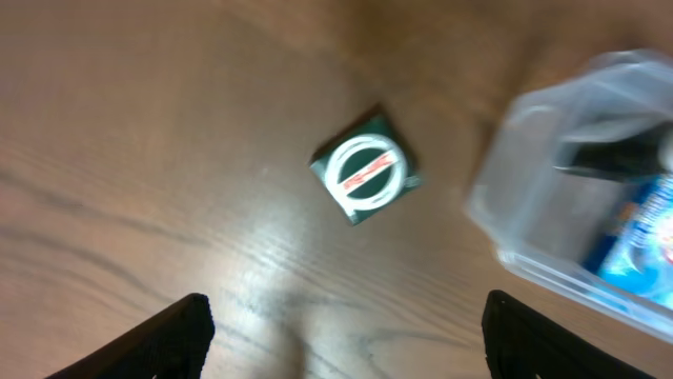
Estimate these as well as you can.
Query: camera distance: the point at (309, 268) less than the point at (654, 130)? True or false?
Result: False.
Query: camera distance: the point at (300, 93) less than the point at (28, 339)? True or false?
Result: True.
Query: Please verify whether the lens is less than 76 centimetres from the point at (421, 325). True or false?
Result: True.
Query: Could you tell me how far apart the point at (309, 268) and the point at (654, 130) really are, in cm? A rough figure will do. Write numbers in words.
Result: Twenty-seven centimetres.
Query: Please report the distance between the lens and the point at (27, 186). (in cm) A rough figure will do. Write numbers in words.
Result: Twenty-nine centimetres.
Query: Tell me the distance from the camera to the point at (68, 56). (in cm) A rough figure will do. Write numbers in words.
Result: Twenty-seven centimetres.
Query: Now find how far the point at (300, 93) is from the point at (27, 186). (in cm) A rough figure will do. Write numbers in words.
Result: Twenty-five centimetres.
